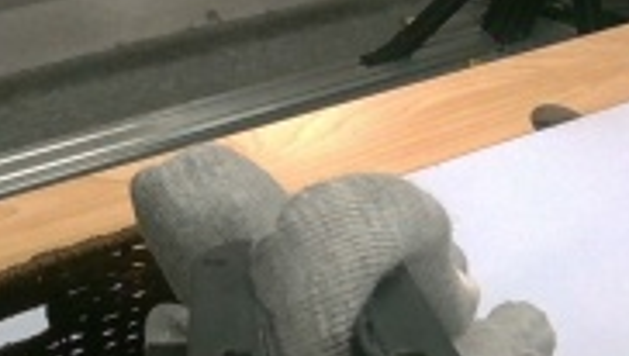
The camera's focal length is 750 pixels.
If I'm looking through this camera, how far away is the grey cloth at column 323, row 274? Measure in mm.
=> 91 millimeters.
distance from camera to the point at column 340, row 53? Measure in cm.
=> 172.6 centimeters.
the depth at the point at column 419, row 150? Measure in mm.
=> 585 millimeters.
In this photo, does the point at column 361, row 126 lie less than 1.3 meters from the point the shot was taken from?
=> Yes.
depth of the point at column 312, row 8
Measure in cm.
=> 182.8 centimeters.
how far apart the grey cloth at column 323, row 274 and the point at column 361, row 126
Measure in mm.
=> 506 millimeters.
